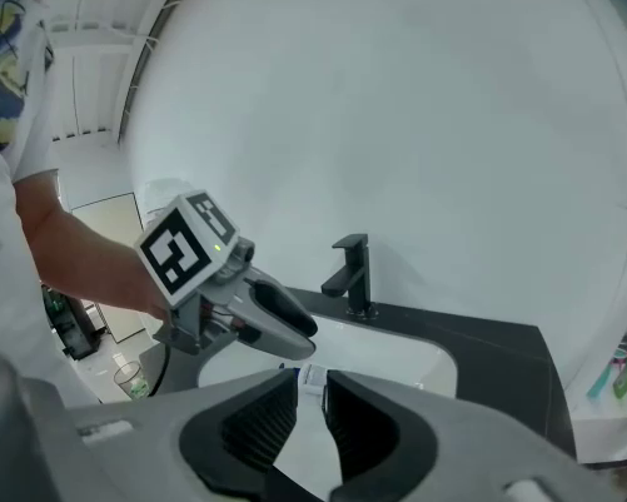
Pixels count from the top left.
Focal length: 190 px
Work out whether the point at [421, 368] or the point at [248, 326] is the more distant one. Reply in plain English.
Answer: I think the point at [421, 368].
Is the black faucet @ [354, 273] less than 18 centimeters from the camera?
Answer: nope
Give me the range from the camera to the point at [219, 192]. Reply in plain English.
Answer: 71.7 centimeters from the camera.
